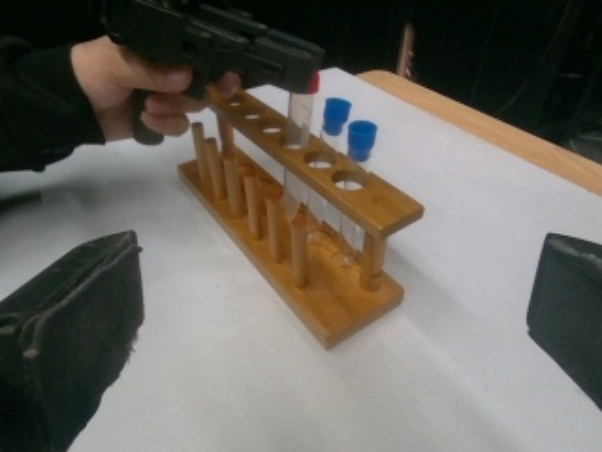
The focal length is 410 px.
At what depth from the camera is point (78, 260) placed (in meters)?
0.074

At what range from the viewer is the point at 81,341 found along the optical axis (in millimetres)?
65

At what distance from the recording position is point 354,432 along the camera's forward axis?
221 mm

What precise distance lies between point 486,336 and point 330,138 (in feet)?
0.539

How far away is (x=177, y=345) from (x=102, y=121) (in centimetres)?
18.1

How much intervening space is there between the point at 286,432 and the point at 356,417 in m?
0.039

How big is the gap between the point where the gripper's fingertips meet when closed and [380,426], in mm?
155

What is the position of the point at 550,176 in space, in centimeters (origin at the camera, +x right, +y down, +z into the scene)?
(24.9, -5.0, 41.0)

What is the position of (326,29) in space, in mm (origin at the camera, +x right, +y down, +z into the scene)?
(89, -691, 1433)

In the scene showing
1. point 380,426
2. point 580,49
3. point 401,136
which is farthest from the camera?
point 580,49

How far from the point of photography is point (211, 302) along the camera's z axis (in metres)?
0.289

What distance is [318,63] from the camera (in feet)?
0.819

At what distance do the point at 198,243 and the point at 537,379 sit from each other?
255 mm

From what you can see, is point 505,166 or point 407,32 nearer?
point 505,166

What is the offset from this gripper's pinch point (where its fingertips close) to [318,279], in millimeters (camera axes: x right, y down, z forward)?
(6, 29, 174)

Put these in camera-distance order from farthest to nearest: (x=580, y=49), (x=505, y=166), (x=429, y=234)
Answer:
1. (x=580, y=49)
2. (x=505, y=166)
3. (x=429, y=234)

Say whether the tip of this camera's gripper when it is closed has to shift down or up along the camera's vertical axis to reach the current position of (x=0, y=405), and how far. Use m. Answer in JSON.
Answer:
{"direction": "down", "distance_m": 0.016}

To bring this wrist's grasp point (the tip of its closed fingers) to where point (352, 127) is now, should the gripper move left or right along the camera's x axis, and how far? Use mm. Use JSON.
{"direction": "right", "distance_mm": 23}

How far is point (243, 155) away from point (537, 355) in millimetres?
301

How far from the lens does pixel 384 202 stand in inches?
9.34

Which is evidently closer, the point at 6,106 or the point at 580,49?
the point at 6,106

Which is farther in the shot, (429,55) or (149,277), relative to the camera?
(429,55)

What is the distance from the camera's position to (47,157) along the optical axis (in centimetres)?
33.1

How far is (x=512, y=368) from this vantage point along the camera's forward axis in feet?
0.822

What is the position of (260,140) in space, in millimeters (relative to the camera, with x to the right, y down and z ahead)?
(-30, -63, 298)

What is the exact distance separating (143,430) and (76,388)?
7.39 inches

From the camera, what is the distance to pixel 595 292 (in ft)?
0.234
